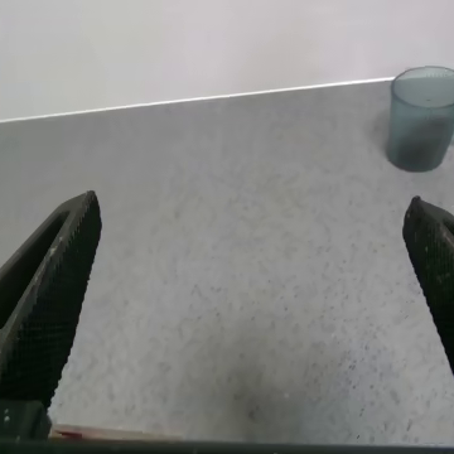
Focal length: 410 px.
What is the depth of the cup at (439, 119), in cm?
50.1
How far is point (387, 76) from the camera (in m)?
0.664
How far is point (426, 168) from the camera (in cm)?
52.9
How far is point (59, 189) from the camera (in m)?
0.665
